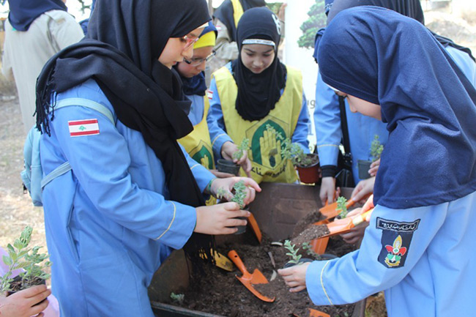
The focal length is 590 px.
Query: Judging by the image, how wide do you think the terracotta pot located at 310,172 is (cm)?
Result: About 9.1 cm.
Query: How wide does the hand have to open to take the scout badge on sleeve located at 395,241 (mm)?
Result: About 65 mm.
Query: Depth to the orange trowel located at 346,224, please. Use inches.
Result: About 65.9 in.
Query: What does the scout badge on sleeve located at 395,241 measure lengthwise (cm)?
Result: About 10.7 cm.
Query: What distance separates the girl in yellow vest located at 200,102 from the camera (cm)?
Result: About 209.6 cm.
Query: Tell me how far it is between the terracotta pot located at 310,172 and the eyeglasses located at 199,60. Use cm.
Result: About 55.5 cm.
